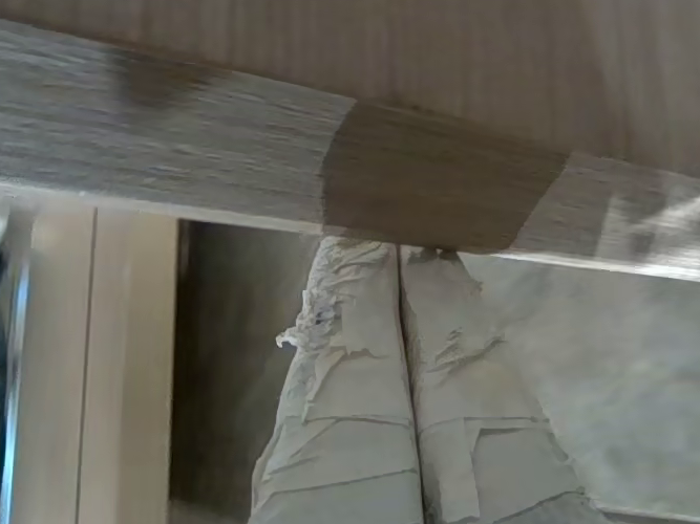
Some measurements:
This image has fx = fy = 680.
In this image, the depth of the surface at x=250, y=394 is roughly 54.4 cm.
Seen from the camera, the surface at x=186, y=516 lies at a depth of 61.4 cm.
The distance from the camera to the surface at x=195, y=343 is 64.1 cm.
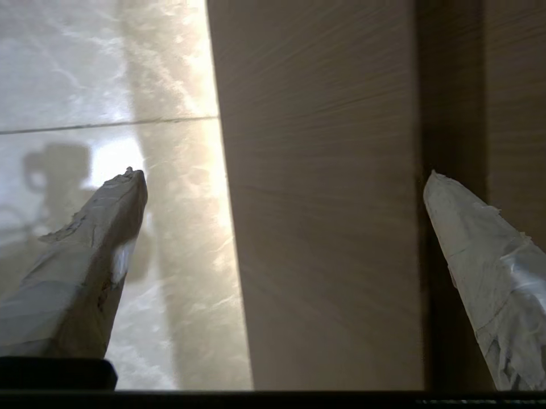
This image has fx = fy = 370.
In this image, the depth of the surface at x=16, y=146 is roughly 50.8 cm.
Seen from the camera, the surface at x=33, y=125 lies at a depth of 51.5 cm.
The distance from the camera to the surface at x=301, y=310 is 29.1 cm.
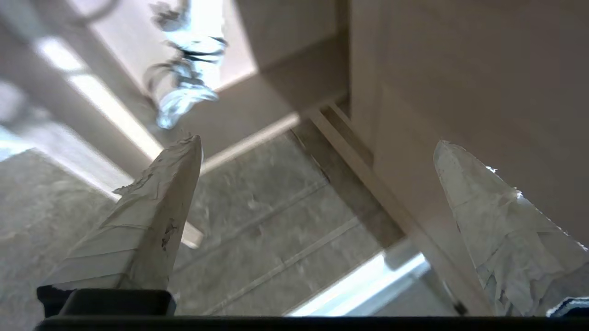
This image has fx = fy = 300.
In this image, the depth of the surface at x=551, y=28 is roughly 14.5 cm.
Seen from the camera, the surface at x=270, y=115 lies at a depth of 44.7 cm.
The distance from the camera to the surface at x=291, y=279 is 44.0 cm.
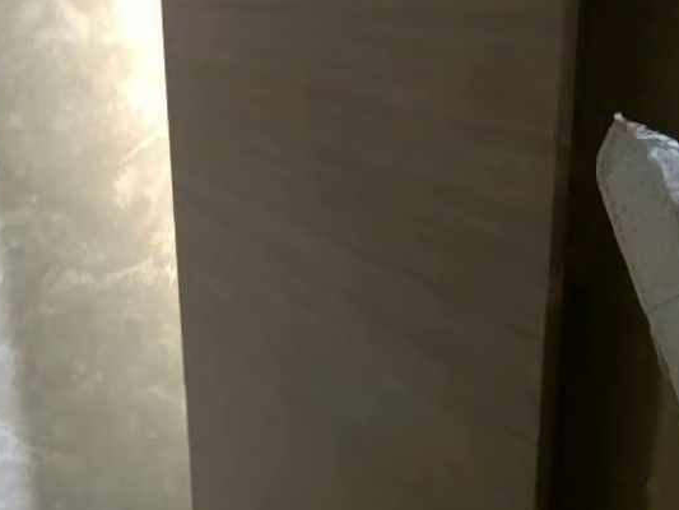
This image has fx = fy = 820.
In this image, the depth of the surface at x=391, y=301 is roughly 28.4 cm.
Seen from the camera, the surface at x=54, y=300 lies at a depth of 66.8 cm.
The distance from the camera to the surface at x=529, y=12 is 20.7 cm.
